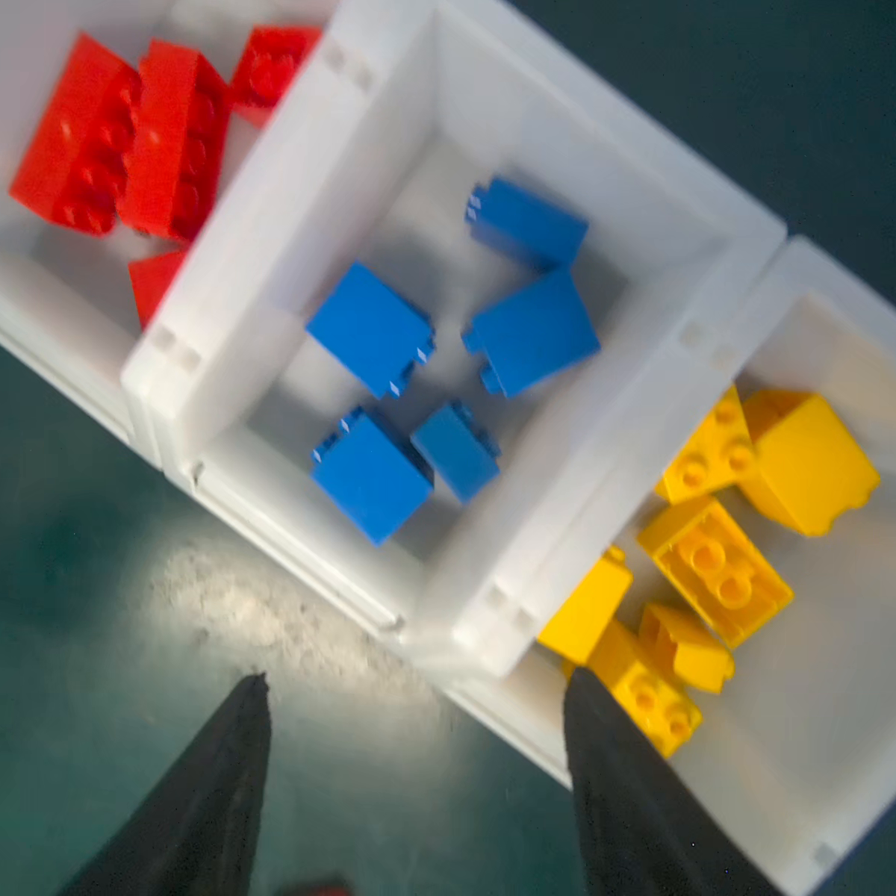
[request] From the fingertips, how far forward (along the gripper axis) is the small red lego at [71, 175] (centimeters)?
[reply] ~14.6 cm
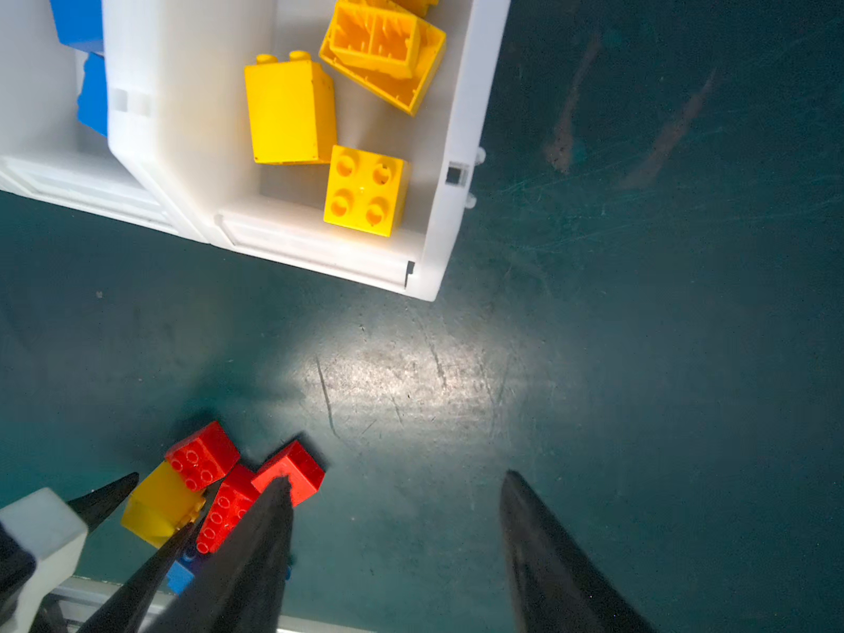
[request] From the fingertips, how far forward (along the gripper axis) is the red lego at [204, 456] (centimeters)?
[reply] ~11.1 cm
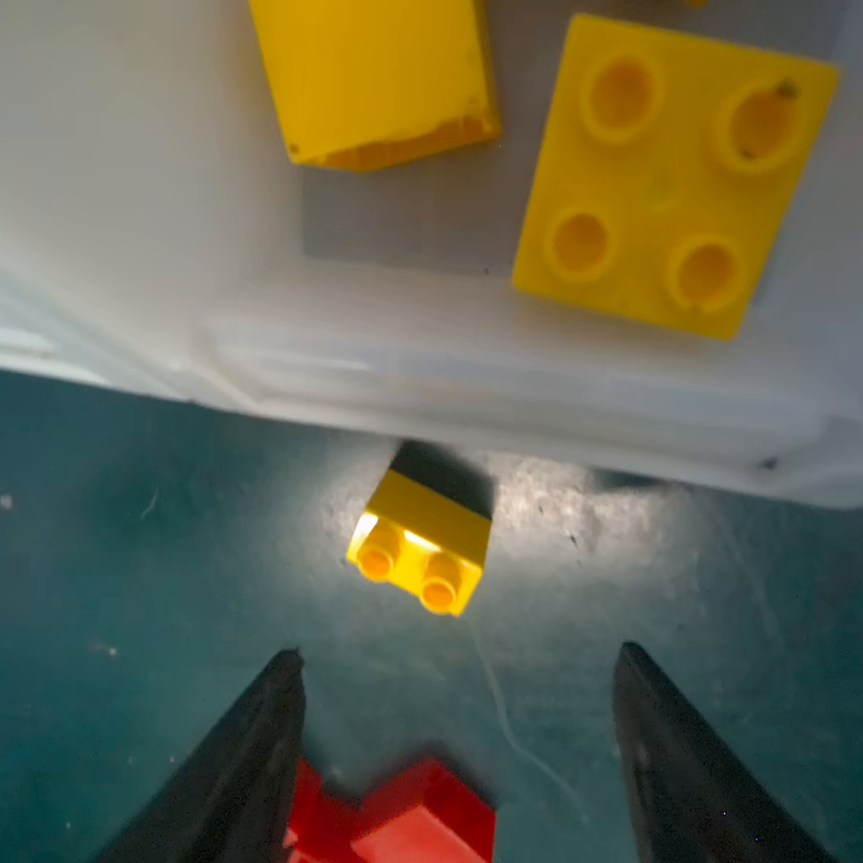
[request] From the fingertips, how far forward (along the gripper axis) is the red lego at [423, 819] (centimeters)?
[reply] ~2.2 cm
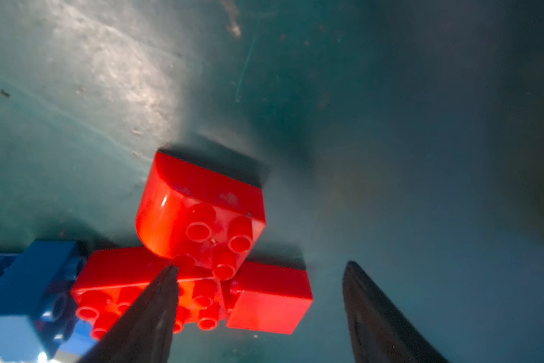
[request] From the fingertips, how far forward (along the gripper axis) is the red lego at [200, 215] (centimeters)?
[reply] ~0.8 cm
